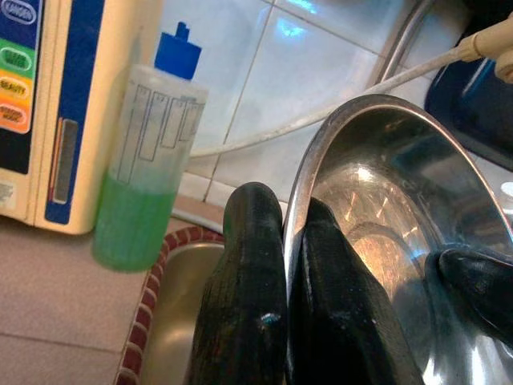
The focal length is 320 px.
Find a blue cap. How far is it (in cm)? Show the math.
Location: (177, 56)
Opposite edges: (171, 73), (186, 28)
Size in pixels = sqrt((186 - 171)**2 + (73 - 28)**2) = 47 px
Real size ~ 3.5 cm
Distance from the camera = focal length * real size / size in pixels = 320 * 3.5 / 47 = 23.8 cm
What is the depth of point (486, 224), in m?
0.180
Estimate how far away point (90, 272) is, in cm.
26.8
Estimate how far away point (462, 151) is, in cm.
16.9
